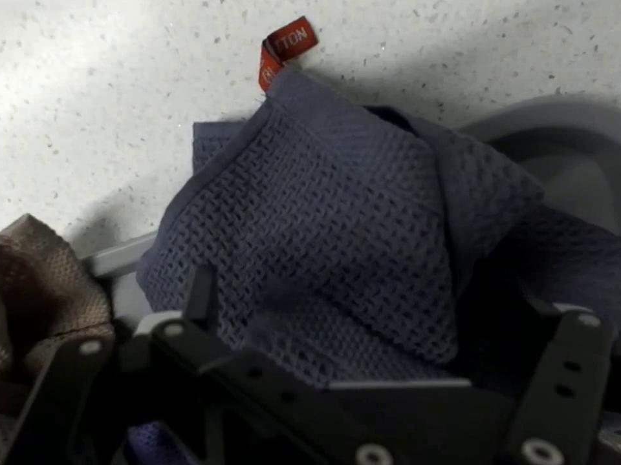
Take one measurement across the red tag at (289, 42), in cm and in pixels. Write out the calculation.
Real size ≈ 3.1 cm
Edges: (258, 71), (310, 24)
Size in the image = √((310 − 258)² + (71 − 24)²) = 70 px
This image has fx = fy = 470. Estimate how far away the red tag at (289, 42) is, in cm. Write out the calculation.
Depth = focal length × real size ÷ size in the image = 470 × 3.1 ÷ 70 = 20.8 cm
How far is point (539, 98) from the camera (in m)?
0.205
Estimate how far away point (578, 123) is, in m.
0.191
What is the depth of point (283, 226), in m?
0.172
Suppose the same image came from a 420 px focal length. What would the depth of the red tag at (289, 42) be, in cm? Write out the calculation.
Depth = focal length × real size ÷ size in the image = 420 × 3.1 ÷ 70 = 18.6 cm
